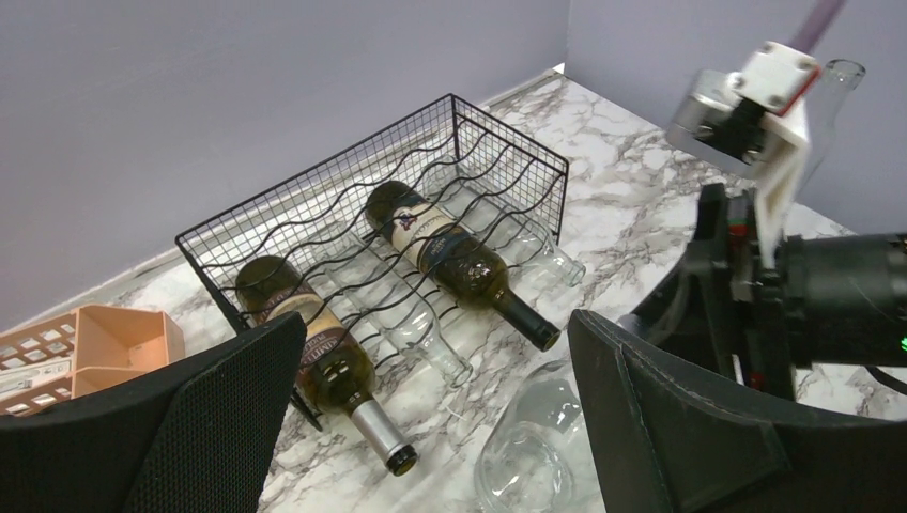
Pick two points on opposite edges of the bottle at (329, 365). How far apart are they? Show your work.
Actual size ≈ 6.9 cm
Edges: (298, 387), (359, 345)
Size in pixels = √((359 − 298)² + (387 − 345)²) = 74 px
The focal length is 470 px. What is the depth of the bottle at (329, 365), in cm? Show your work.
Distance from the camera = focal length × actual size ÷ size in pixels = 470 × 6.9 ÷ 74 = 43.8 cm
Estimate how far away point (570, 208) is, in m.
0.667
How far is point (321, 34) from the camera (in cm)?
60.0
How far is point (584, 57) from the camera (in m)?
0.891
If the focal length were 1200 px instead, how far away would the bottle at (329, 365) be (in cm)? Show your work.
Distance from the camera = focal length × actual size ÷ size in pixels = 1200 × 6.9 ÷ 74 = 111.9 cm
